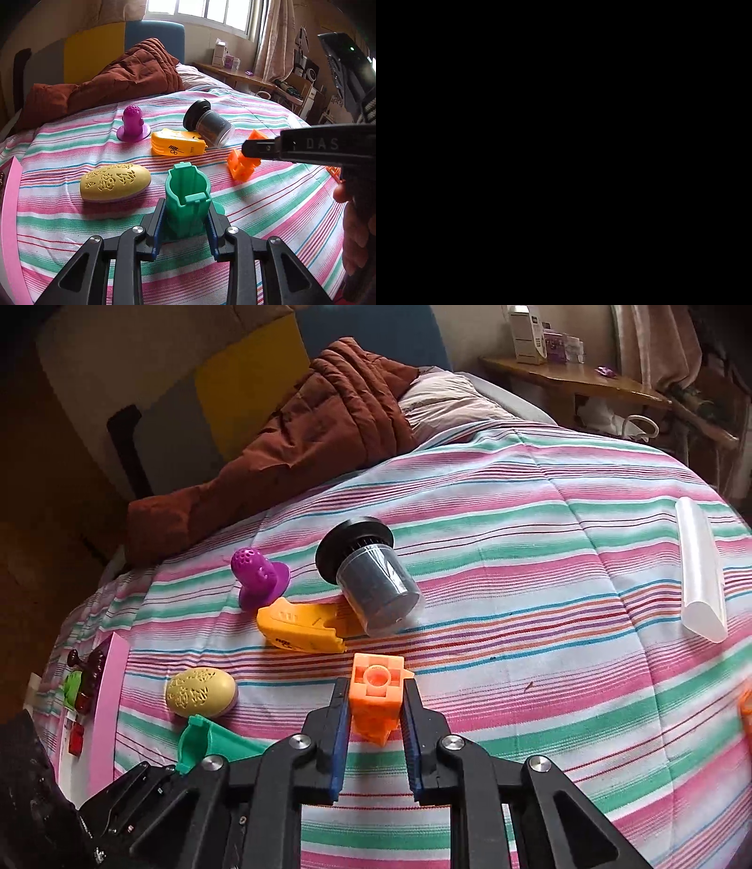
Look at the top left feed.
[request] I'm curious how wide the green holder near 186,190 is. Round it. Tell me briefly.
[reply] Best guess: 3 cm.
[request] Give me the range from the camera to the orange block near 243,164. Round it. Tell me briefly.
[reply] About 15 cm from the camera.
